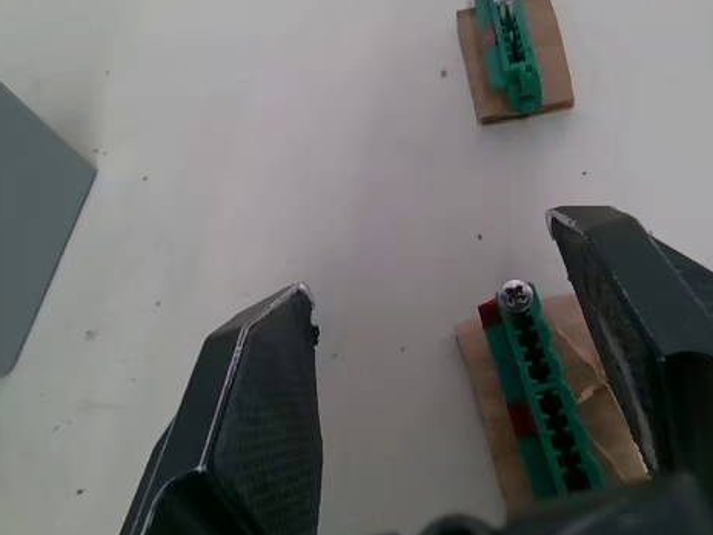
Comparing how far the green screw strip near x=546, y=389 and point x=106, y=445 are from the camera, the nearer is the green screw strip near x=546, y=389.
